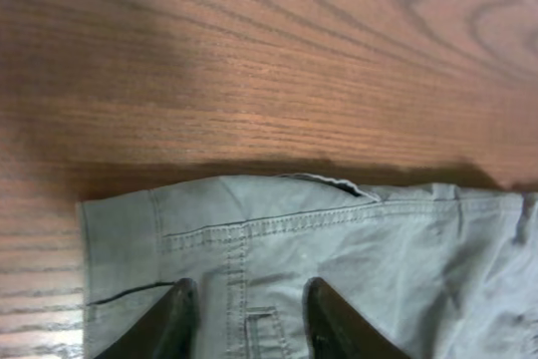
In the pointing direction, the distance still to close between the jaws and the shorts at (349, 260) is 10.7 cm.
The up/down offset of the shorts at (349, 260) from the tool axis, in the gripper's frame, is 7.7 cm down.
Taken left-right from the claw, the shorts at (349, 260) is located 6.9 cm to the right.
